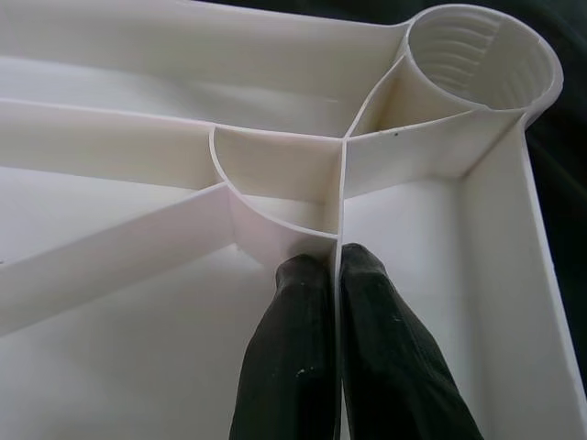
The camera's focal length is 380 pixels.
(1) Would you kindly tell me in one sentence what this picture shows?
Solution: Two black gripper fingers sit on either side of a thin upright rib on a white piece with raised walls and a round, hollow corner socket.
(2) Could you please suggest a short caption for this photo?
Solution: Gripper on a white plastic rib
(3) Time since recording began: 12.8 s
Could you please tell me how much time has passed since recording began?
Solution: 12.8 seconds have passed since recording began.
(4) Give me the range from the camera to pixel (406, 66). Give it in cm. Round it. Number only.
Solution: 12
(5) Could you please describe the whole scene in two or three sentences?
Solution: A white, plastic-looking piece with raised ribs and walls fills most of the view, with a round open socket at its upper right corner. Two black gripper fingers reach up from the bottom, one on each side of a thin rib. The background beyond the piece's edges is very dark.
